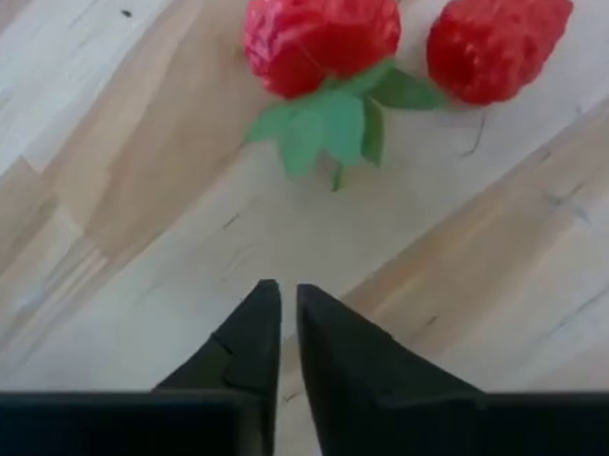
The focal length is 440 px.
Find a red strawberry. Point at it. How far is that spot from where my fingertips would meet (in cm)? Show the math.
Where the fingertips would meet: at (287, 300), depth ≈ 11.0 cm
Red strawberry: at (497, 29), depth ≈ 8.4 cm
Ahead = object depth - fingertip depth = 8.4 - 11.0 = -2.6 cm
Right of the fingertips ≈ 3.8 cm
Down from the fingertips ≈ -5.6 cm
Straight-line distance = sqrt(ahead^2 + right^2 + down^2) = sqrt((-2.6)^2 + 3.8^2 + (-5.6)^2) = 7.2 cm
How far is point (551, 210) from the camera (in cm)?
10.3
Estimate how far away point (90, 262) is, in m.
0.13
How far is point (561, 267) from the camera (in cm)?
10.5
